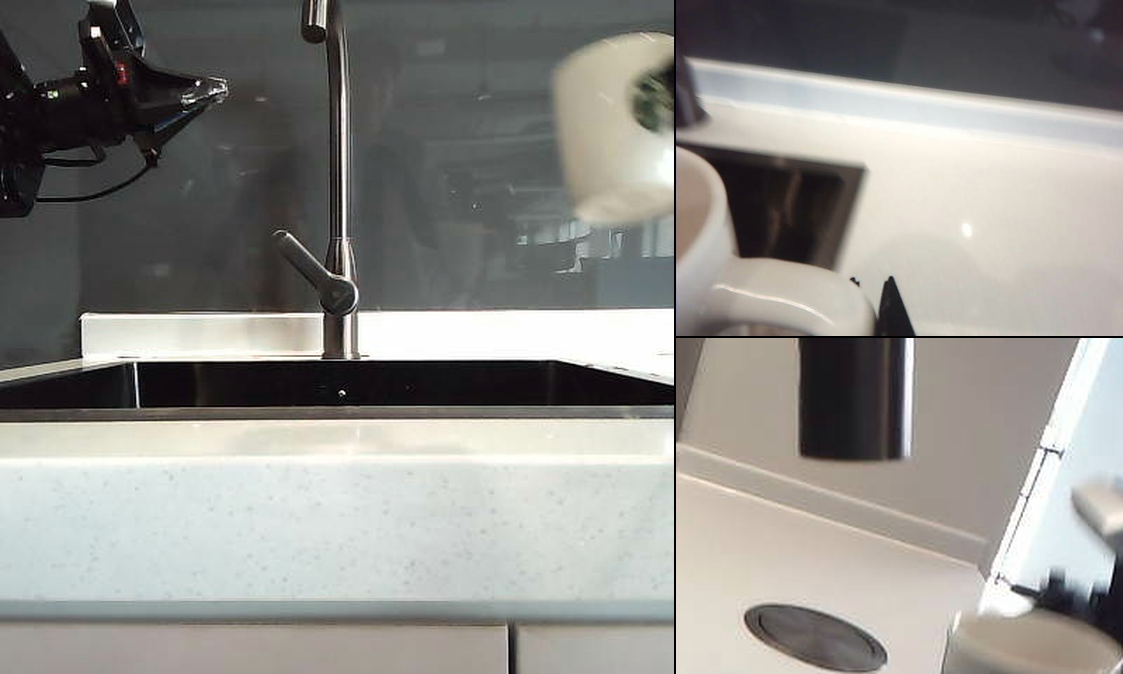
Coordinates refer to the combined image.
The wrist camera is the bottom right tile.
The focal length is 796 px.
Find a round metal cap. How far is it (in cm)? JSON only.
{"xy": [817, 636], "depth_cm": 89.8}
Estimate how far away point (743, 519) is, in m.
1.287
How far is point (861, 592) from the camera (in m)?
1.099
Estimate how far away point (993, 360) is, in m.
1.369
